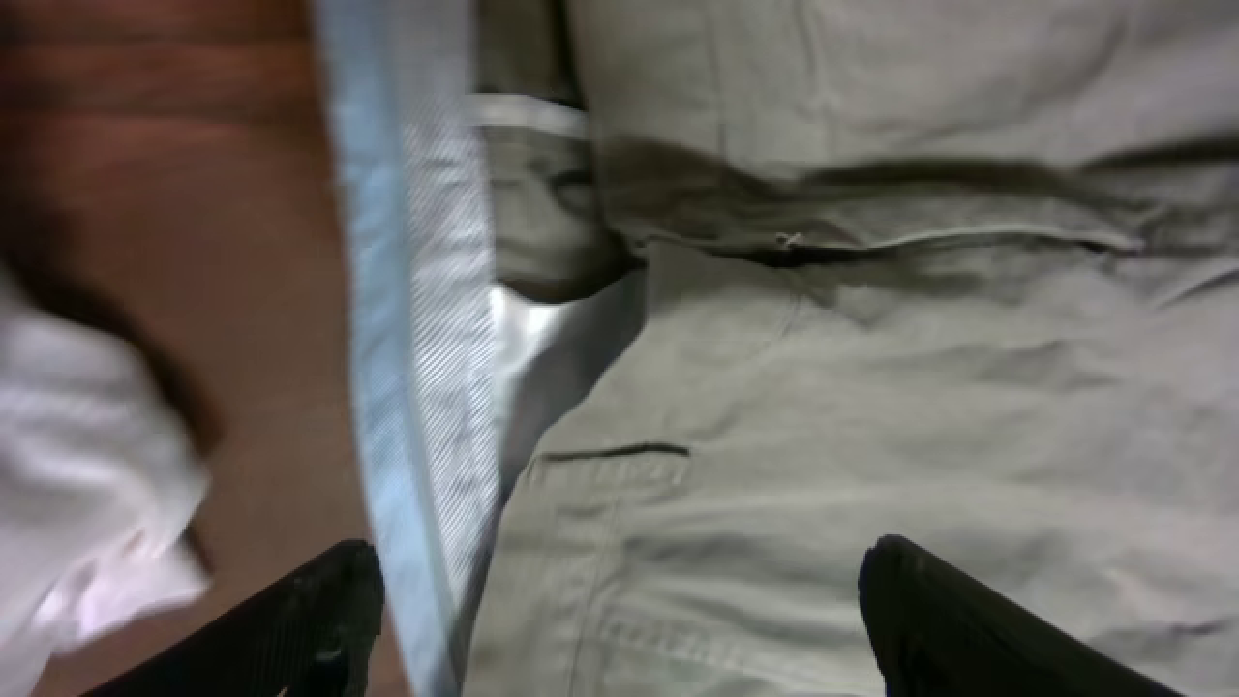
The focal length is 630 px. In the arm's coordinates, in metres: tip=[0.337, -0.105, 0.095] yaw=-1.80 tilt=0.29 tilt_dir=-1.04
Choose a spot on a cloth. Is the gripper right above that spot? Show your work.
Cloth: at (101, 473)
Going straight down, the gripper lands at: (551, 373)
Error right in the picture ≈ -0.110 m
Error up in the picture ≈ -0.011 m
Picture right, in the arm's axes = (cos(yaw), sin(yaw)) = (cos(-1.80), sin(-1.80)) = (-0.227, -0.974)
Picture up, in the arm's axes = (-sin(yaw), cos(yaw)) = (0.974, -0.227)
Move = error right × picture right + error up × picture up = -0.110 × (-0.227, -0.974) + (-0.011) × (0.974, -0.227) = (0.014, 0.110) m
New position = tip + move = (0.337, -0.105) + (0.014, 0.110) = (0.351, 0.005) m
Distance to move = √(0.014² + 0.110²) = 0.111 m
Lined up (within 0.02 m)? 0.111 ≥ 0.02, so no
